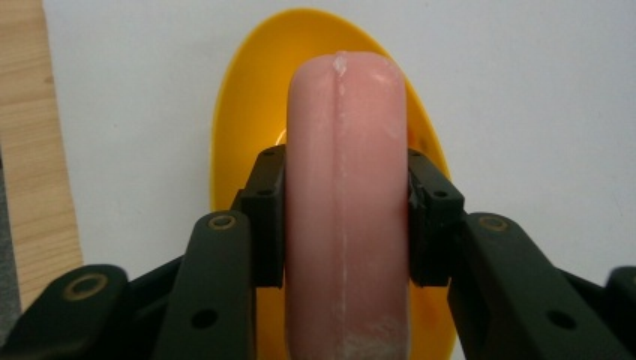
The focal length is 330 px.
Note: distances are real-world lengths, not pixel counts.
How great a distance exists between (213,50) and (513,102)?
15.4 cm

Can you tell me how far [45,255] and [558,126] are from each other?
26.6 centimetres

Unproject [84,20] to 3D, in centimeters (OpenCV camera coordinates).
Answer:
(-11.3, -7.7, 15.6)

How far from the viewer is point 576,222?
0.518 feet

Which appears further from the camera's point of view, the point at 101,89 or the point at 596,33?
the point at 596,33

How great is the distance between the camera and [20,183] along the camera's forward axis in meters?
0.164

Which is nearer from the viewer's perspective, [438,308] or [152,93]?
[438,308]

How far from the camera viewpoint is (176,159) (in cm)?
14.7

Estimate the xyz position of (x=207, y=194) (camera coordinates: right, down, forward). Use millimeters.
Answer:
(-50, 6, 146)

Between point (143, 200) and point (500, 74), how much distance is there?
0.610ft

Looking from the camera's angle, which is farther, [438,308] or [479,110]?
[479,110]

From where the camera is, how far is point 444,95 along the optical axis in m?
0.164

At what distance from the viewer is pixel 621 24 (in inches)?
7.11

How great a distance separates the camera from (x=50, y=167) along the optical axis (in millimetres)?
166

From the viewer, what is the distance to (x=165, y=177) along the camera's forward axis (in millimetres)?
146

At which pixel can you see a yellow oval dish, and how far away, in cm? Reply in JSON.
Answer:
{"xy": [248, 98], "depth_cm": 11.0}

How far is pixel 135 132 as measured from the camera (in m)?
0.148

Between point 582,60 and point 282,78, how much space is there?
0.553 feet

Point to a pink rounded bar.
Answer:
[347,98]
